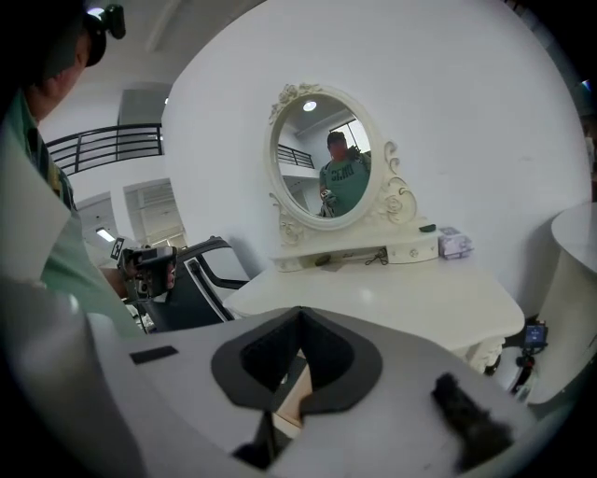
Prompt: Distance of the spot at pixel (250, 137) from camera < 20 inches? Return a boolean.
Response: false

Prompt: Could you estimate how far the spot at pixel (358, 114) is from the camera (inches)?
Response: 16.2 inches

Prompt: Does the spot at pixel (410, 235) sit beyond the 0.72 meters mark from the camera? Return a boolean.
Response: false

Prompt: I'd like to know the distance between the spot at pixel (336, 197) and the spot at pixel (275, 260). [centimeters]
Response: 42.9 centimeters

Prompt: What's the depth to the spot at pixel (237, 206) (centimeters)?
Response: 94.3 centimeters

